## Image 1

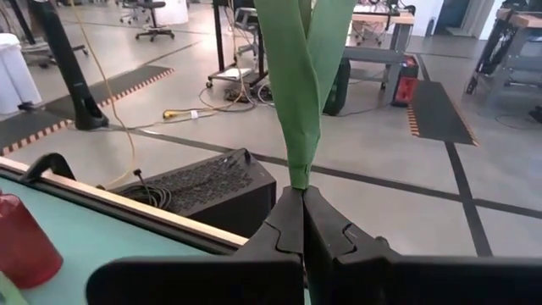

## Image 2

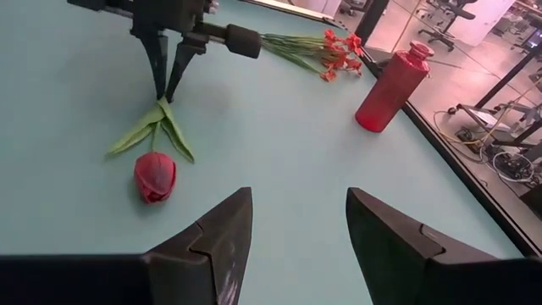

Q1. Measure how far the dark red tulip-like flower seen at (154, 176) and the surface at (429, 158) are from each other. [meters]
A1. 0.40

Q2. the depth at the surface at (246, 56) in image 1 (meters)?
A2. 3.65

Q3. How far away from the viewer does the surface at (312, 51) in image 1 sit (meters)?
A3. 0.09

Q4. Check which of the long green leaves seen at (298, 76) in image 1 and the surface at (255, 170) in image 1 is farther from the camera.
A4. surface at (255, 170) in image 1

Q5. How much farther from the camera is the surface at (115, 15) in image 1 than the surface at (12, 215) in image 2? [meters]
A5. 5.19

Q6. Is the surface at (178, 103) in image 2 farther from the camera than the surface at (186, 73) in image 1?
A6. Nope

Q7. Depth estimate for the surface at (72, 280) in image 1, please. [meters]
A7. 0.35

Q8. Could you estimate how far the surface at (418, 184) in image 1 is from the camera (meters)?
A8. 1.78

